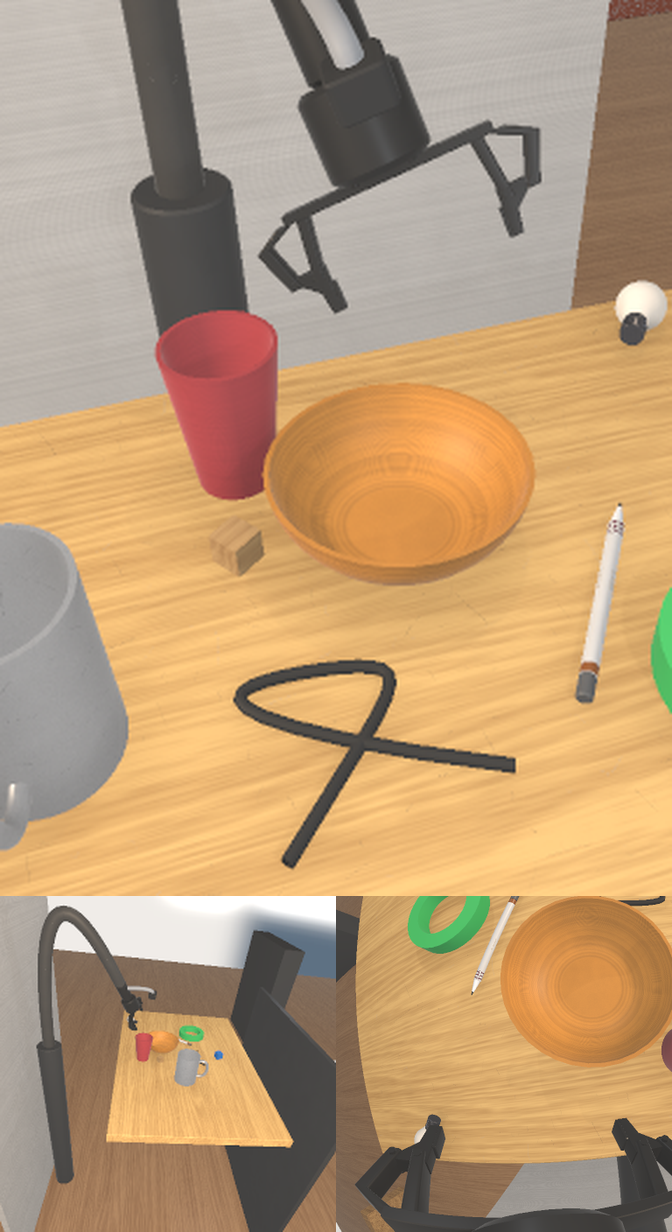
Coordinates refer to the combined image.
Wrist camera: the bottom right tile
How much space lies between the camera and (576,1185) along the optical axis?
0.667m

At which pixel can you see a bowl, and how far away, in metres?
(590, 981), 0.195 metres

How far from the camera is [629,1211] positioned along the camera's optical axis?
0.214ft

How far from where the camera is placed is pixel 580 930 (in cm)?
18.1

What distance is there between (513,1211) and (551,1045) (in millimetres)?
629

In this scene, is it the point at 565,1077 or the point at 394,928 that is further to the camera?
the point at 394,928

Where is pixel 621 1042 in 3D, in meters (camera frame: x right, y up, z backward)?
(0.097, 0.018, -0.172)

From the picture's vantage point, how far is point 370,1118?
1.627m

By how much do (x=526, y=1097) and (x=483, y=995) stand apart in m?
0.120

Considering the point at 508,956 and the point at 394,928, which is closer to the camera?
the point at 508,956

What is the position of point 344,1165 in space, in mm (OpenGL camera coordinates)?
(-1852, -1147, -2011)

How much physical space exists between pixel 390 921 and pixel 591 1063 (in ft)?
1.245

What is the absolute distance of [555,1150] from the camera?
22.6 cm

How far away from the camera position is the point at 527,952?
0.630 feet

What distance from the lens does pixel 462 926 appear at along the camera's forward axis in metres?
0.221

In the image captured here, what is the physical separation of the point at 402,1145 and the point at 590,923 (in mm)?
378

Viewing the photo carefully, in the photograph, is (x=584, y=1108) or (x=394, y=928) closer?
(x=584, y=1108)

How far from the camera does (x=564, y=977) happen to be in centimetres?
20.5

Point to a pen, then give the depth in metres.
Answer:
(493, 942), 0.226 metres
